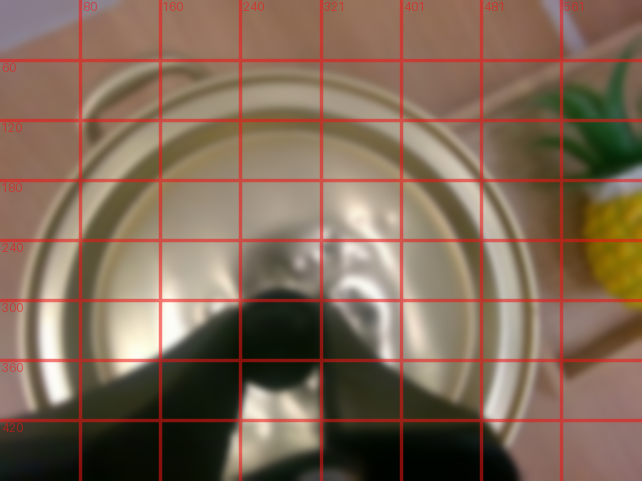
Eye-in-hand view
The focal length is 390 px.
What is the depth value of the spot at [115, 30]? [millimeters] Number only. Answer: 223
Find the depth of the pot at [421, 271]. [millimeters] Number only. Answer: 147
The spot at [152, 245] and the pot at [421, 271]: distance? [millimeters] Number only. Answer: 100
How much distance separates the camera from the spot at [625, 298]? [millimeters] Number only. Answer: 191
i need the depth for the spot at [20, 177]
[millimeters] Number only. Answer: 212
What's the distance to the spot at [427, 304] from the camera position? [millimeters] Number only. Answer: 148
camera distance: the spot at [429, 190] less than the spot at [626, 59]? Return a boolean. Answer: true
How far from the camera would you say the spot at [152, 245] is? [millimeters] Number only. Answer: 143
